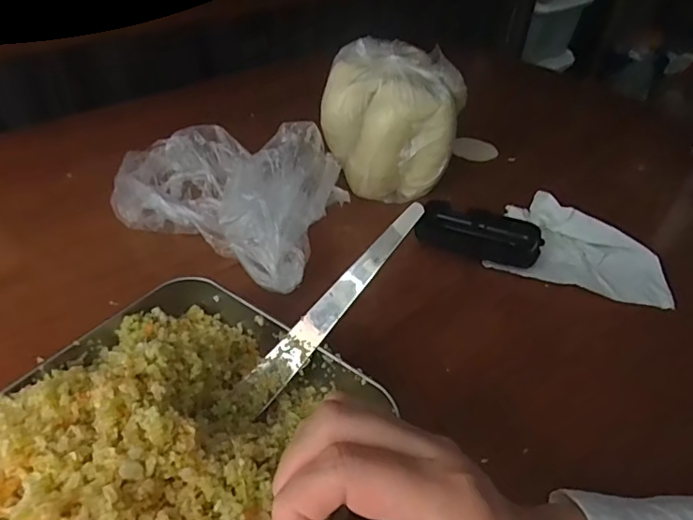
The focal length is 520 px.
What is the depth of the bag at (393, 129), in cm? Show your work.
Edges: (393, 40), (393, 203)
True size ≈ 17.2 cm
Size in pixels = 203 - 40 = 163 px
Distance = focal length × true size / size in pixels = 520 × 17.2 / 163 = 54.9 cm
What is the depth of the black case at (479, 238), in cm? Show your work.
Edges: (417, 223), (540, 253)
True size ≈ 11.7 cm
Size in pixels = √((540 - 417)² + (253 - 223)²) = 127 px
Distance = focal length × true size / size in pixels = 520 × 11.7 / 127 = 47.9 cm
